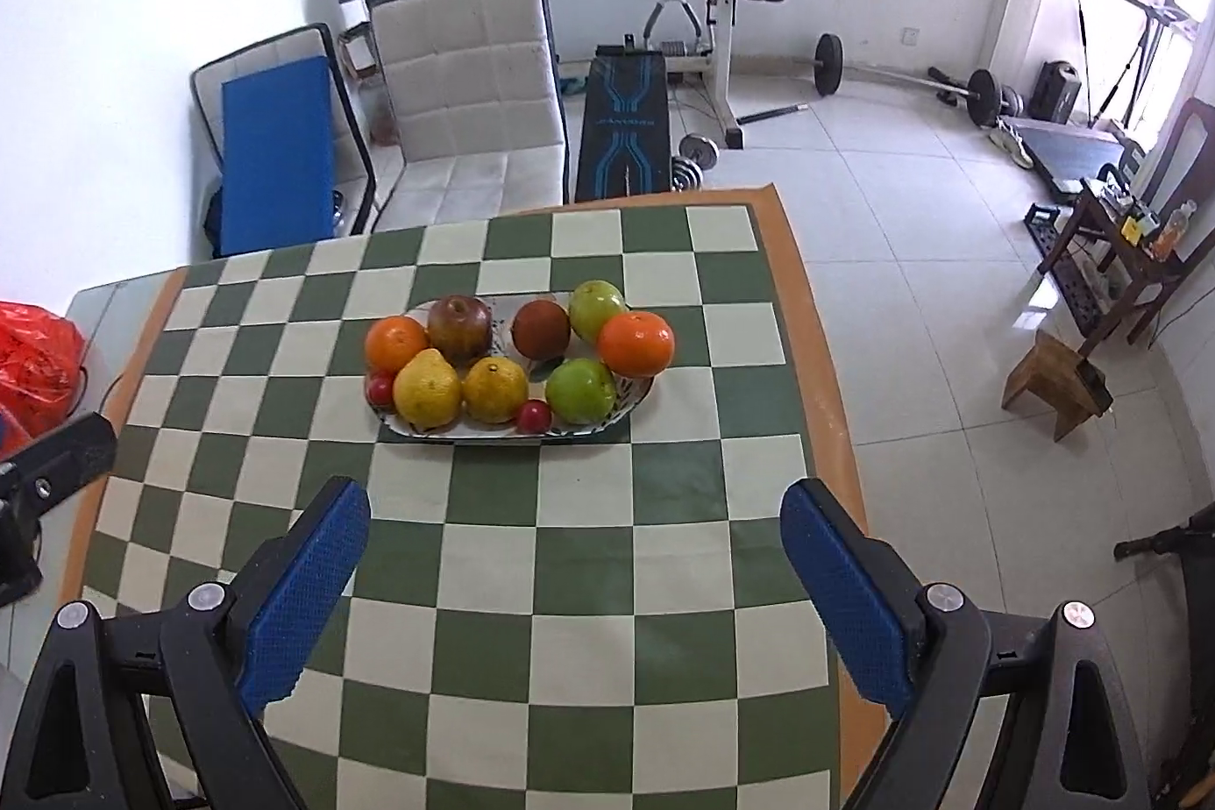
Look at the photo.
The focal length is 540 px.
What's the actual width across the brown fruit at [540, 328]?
2.1 inches
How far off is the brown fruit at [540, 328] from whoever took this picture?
19.1 inches
